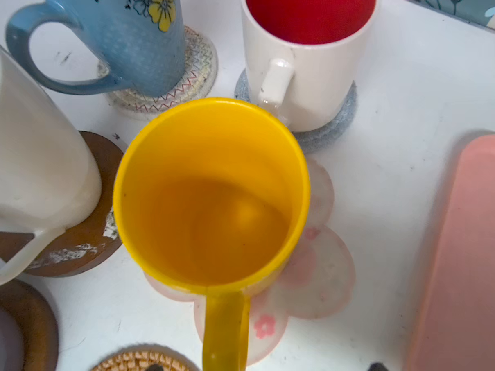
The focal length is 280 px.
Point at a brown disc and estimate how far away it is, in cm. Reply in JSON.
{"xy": [86, 245], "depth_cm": 19.7}
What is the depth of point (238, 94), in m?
0.242
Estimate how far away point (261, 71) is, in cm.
18.0
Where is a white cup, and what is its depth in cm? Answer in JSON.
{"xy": [299, 78], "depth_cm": 17.0}
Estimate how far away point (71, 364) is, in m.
0.186
